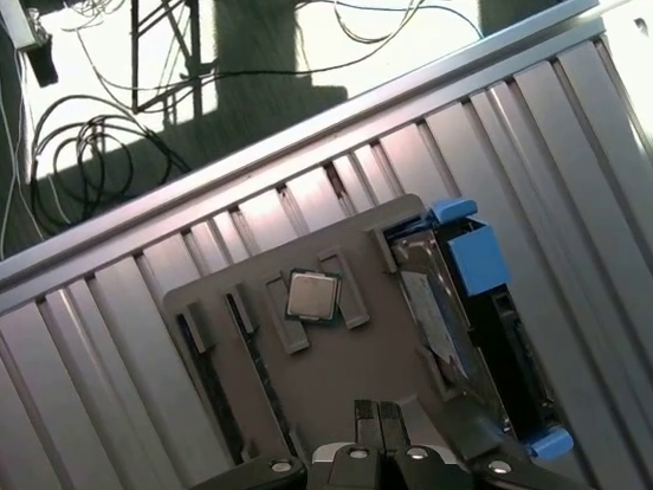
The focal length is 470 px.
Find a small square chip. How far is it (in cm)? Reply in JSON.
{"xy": [315, 290], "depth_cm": 33.8}
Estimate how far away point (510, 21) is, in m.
1.237
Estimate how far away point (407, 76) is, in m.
0.366
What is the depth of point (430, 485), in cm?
10.1
